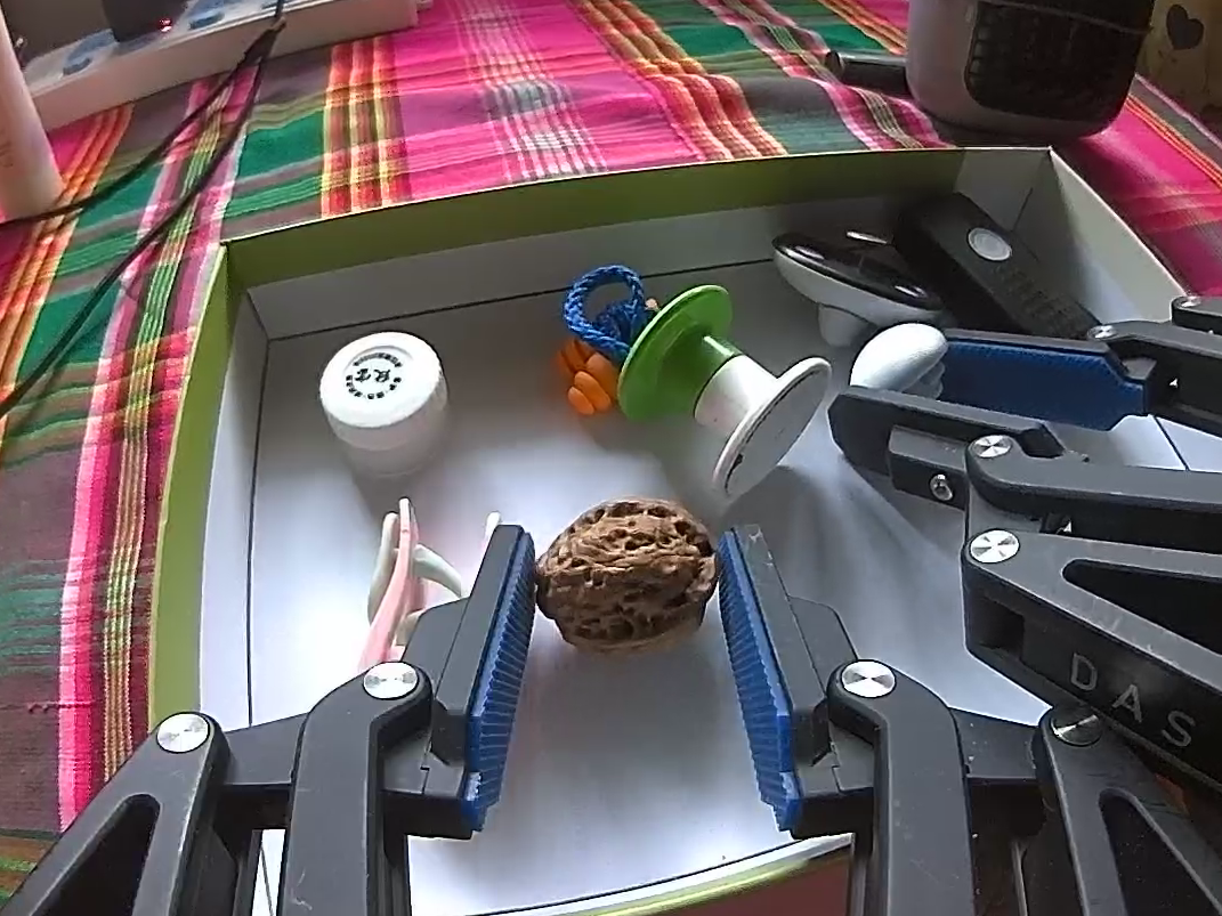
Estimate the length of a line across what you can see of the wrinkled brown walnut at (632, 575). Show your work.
True size ≈ 2.8 cm
Endpoints: (536, 575), (714, 575)
Apparent size = 714 − 536 = 178 px
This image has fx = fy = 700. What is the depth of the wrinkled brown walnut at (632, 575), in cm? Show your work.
Depth = focal length × true size ÷ apparent size = 700 × 2.8 ÷ 178 = 11.0 cm
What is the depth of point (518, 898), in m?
0.09
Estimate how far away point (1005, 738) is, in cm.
6.7
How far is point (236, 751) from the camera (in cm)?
6.6
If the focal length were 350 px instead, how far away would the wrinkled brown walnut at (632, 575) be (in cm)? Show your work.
Depth = focal length × true size ÷ apparent size = 350 × 2.8 ÷ 178 = 5.5 cm
